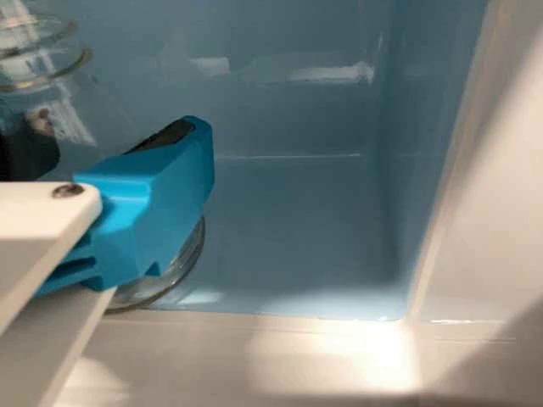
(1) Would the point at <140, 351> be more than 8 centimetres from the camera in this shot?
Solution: Yes.
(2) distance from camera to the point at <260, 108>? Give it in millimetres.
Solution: ~243 millimetres.
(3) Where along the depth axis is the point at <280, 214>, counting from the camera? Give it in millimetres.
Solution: ~218 millimetres.
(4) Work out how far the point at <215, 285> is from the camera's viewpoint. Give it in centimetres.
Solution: ~18.6 centimetres.
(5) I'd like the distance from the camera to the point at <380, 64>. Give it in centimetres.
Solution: ~21.7 centimetres.
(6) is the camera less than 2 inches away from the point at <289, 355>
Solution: No.
